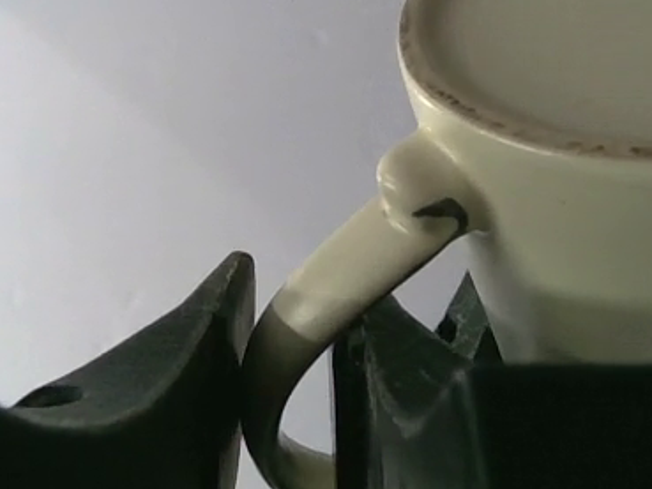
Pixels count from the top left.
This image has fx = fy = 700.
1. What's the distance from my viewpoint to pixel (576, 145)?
Depth: 91 millimetres.
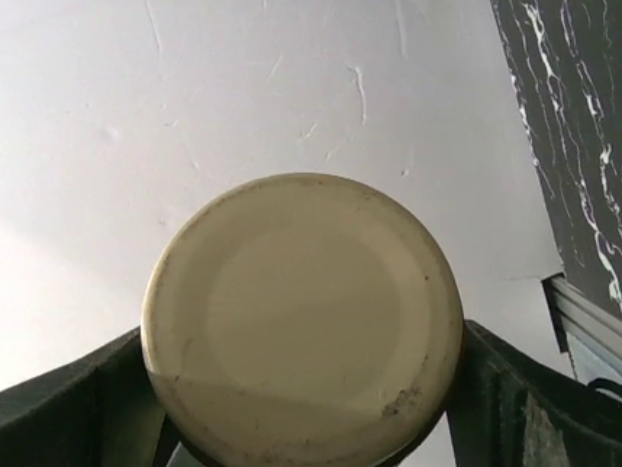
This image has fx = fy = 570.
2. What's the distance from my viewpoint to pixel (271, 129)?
Depth: 623 millimetres.
